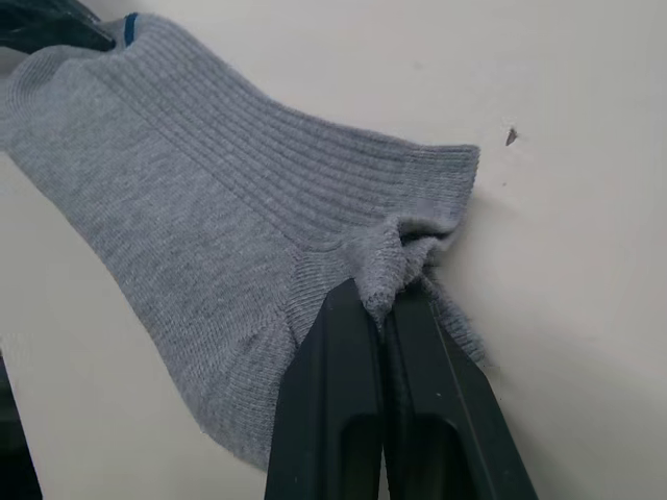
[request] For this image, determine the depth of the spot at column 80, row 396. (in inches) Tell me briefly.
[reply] About 4.2 inches from the camera.
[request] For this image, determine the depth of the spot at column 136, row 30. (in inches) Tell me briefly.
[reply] About 6.7 inches from the camera.
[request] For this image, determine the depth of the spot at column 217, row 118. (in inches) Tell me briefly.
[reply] About 5.6 inches from the camera.
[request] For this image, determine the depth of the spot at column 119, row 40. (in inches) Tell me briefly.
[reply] About 6.8 inches from the camera.
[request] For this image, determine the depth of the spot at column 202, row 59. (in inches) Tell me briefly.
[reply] About 6.2 inches from the camera.
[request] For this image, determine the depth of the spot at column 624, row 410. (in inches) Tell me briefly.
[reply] About 3.4 inches from the camera.
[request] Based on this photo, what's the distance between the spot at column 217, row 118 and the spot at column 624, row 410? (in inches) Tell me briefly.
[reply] The distance is about 5.6 inches.
